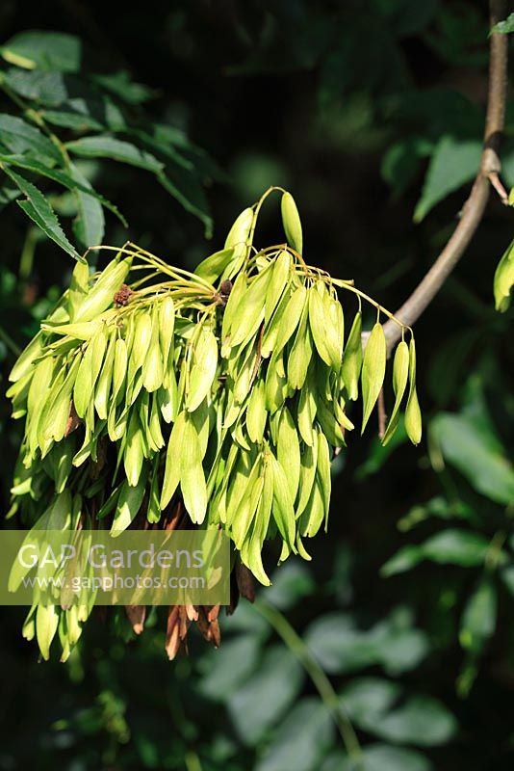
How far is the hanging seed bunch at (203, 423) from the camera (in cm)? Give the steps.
Edge pixels: (287, 192), (45, 658)
Actual size ≈ 19.2 cm
Size in the image = √((287 - 45)² + (658 - 192)²) = 525 px
Focal length ≈ 3370 px
Depth = focal length × actual size / size in the image = 3370 × 19.2 / 525 = 123.2 cm
